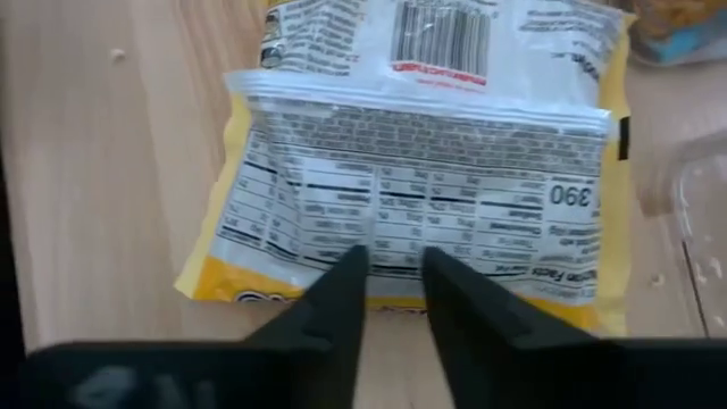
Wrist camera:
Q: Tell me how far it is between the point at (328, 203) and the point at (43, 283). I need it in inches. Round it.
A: 4 in.
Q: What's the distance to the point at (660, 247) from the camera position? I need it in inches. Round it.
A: 6 in.
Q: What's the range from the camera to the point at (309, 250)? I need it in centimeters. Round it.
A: 11 cm.
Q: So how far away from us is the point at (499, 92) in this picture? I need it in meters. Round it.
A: 0.11 m.
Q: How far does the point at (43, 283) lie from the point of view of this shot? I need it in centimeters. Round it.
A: 12 cm.
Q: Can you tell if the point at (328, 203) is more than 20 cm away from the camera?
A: No.
